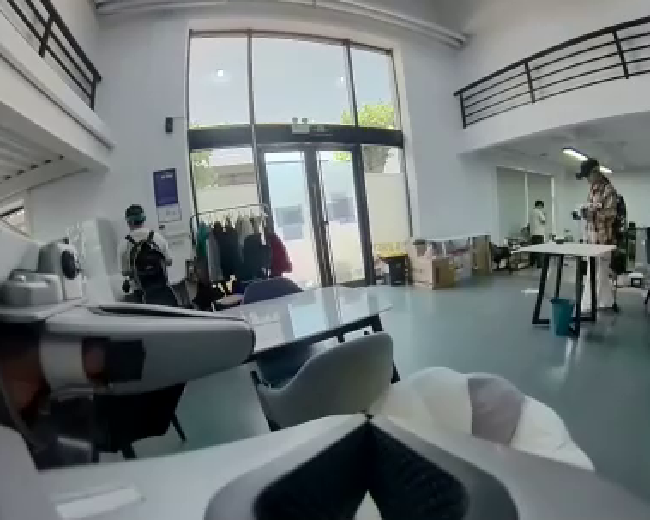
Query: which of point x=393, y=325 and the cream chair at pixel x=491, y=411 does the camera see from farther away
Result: point x=393, y=325
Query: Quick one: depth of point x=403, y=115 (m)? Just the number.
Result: 4.02
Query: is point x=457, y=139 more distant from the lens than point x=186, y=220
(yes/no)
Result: Yes
